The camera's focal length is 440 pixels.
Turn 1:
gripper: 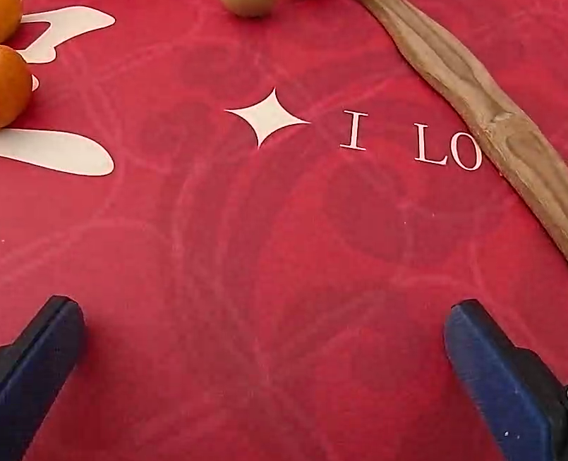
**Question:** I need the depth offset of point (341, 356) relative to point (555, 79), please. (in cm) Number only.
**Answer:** -6.4

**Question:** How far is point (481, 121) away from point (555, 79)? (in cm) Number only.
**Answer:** 7.7

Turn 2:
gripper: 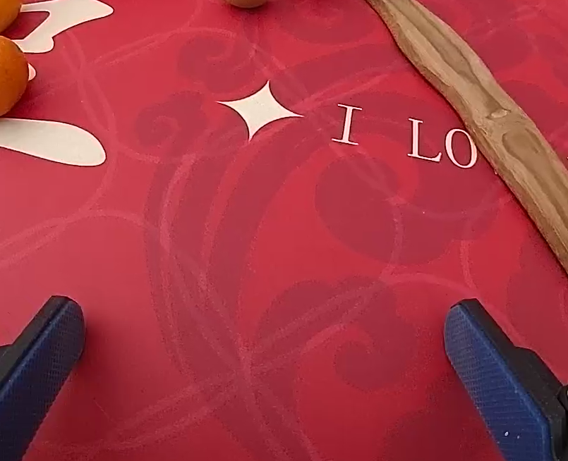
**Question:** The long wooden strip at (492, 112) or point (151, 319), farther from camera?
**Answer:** long wooden strip at (492, 112)

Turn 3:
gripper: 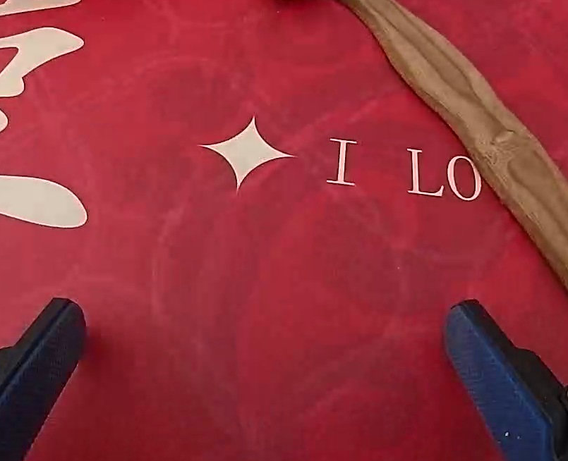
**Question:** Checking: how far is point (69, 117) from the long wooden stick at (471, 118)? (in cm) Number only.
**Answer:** 15.1

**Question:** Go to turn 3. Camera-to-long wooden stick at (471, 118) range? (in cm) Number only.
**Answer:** 14.2

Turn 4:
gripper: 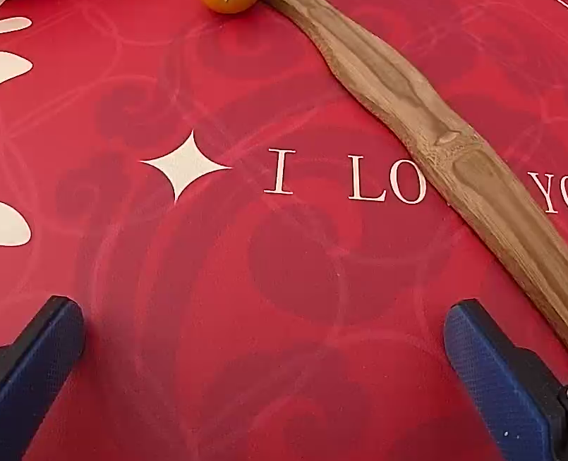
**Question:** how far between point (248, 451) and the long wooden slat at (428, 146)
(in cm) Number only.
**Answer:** 11.0

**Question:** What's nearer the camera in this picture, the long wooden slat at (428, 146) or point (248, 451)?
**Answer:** point (248, 451)

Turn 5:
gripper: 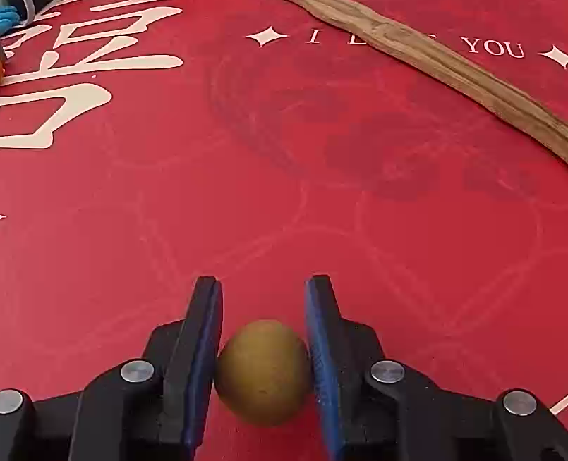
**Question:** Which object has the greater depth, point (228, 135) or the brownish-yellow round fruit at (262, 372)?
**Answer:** point (228, 135)

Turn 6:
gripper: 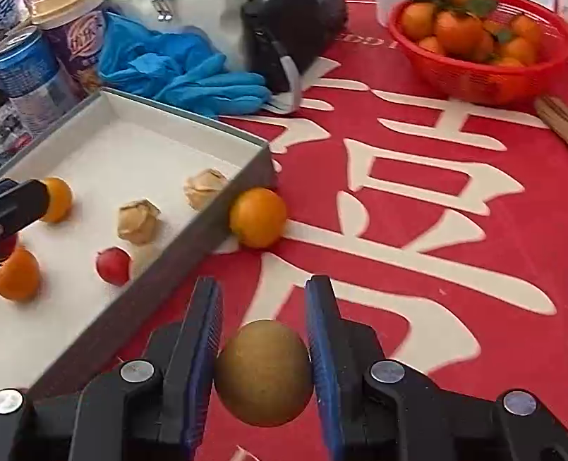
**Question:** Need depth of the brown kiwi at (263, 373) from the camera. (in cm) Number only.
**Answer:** 9.9

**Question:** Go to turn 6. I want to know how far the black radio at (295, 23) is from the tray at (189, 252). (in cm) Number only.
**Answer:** 22.9

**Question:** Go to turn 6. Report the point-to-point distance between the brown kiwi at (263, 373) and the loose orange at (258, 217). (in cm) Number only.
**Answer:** 15.6

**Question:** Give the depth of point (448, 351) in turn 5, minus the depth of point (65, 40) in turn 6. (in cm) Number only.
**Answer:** -22.9

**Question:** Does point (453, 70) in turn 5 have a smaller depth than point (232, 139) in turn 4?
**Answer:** no

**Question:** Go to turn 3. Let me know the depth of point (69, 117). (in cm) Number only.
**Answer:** 15.0

